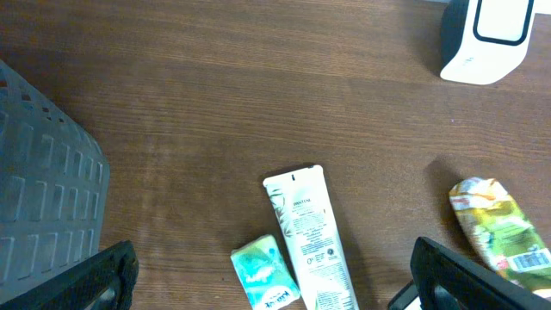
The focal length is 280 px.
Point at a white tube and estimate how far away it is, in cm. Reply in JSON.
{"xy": [297, 188], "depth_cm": 33.7}
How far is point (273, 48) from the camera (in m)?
0.40
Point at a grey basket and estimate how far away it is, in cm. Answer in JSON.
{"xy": [54, 166], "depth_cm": 21.4}
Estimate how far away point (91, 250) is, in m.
0.30
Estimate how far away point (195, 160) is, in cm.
35.5
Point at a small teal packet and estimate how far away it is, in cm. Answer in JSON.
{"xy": [269, 284], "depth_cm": 30.3}
